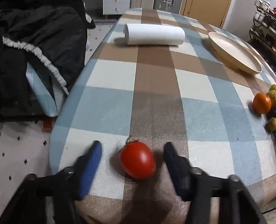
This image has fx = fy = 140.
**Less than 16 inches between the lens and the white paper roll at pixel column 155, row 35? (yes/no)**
yes

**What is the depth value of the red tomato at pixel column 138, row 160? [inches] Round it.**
about 4 inches

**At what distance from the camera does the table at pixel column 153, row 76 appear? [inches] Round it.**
about 7 inches

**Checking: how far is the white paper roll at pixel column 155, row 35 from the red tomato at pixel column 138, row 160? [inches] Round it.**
about 9 inches

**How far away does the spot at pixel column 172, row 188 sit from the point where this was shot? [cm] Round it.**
about 11 centimeters

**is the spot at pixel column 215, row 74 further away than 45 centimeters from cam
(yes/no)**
no

